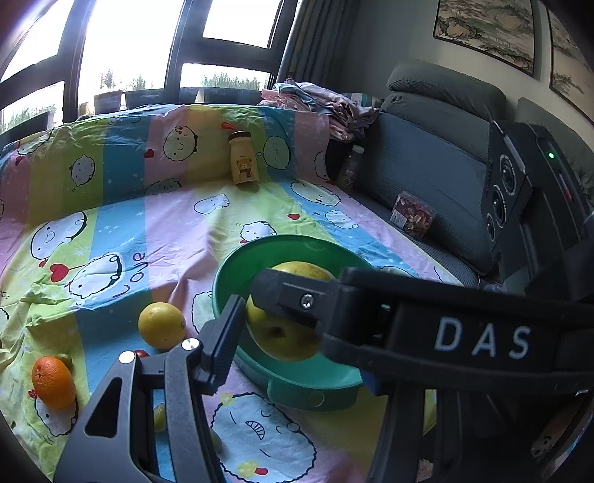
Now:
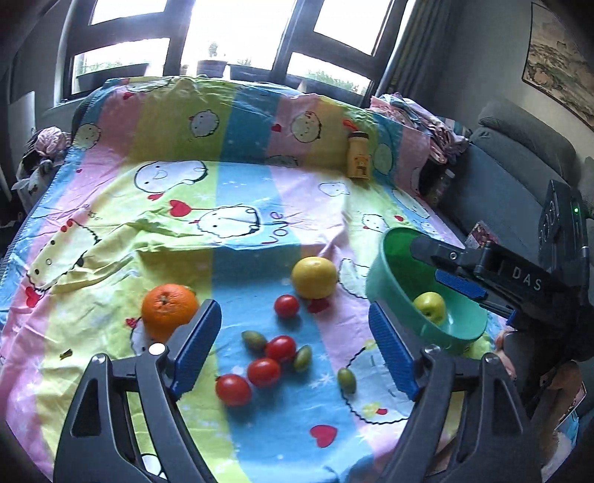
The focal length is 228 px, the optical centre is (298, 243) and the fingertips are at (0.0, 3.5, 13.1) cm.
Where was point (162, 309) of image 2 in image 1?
[39, 382]
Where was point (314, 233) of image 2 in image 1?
[169, 269]
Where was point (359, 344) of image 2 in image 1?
[216, 399]
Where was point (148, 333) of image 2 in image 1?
[44, 402]
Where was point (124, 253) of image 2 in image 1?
[22, 329]
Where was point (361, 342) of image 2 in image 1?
[217, 396]
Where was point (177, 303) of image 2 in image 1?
[46, 375]
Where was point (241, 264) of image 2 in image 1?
[101, 323]
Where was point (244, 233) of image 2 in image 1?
[103, 287]
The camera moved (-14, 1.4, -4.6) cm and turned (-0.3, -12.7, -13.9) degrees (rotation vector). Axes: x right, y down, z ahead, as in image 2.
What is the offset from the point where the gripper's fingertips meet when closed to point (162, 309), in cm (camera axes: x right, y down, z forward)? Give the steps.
Match in image 1: (39, 382)
Lens distortion: too large to triangulate
Depth by eye ≈ 17.5 cm
Right of the camera ≈ -12.4 cm
Down from the camera ≈ 6.0 cm
From the fingertips = (right, down, depth) − fingertips = (-12.4, 6.0, 17.5) − (0.0, 3.5, 13.1) = (-12.4, 2.5, 4.4) cm
Between the fingers? no
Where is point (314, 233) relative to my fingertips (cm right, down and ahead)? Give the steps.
Match in image 1: (169, 269)
Lens distortion: too large to triangulate
Depth by eye ≈ 35.6 cm
Right of the camera = (x − centre x) × depth ÷ focal length = (314 − 298) × 35.6 ÷ 228 = 2.5 cm
Down from the camera = (y − centre y) × depth ÷ focal length = (233 − 243) × 35.6 ÷ 228 = -1.6 cm
From the fingertips = (right, down, depth) − fingertips = (2.5, -1.6, 35.6) − (0.0, 3.5, 13.1) = (2.5, -5.1, 22.5) cm
Between the fingers? no
